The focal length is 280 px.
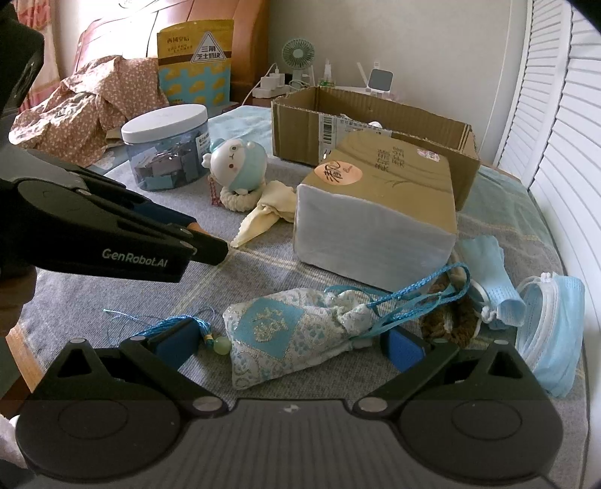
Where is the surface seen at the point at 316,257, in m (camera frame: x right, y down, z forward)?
(0.017, 0.000, 0.182)

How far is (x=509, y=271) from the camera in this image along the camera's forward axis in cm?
18.1

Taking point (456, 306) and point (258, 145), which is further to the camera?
point (258, 145)

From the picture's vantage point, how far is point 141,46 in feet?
2.99

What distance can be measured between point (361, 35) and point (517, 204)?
2.698 feet

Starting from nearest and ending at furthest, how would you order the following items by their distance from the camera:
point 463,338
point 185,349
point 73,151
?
point 185,349 → point 463,338 → point 73,151

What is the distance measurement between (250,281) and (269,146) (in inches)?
9.14

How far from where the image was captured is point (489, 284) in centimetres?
13.7

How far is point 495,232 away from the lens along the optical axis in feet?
0.74

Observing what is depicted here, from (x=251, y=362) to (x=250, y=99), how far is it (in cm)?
88.2

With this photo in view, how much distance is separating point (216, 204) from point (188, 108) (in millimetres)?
130

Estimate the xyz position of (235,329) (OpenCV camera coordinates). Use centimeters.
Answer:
(-2.8, 3.6, 13.4)

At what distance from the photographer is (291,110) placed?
26.4cm

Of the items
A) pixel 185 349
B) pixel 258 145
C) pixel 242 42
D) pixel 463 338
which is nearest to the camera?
pixel 185 349

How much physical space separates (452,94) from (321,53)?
1.591 feet

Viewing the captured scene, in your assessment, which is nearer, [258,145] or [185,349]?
[185,349]

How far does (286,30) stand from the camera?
2.615 ft

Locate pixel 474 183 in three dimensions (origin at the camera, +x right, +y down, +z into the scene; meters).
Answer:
(0.241, -0.097, 0.303)

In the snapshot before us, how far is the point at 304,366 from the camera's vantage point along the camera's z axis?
0.425 feet

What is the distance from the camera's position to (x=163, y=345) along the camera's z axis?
3.65 inches

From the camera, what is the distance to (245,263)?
7.60 inches

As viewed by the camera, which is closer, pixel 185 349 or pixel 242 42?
pixel 185 349

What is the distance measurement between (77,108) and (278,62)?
2.419ft
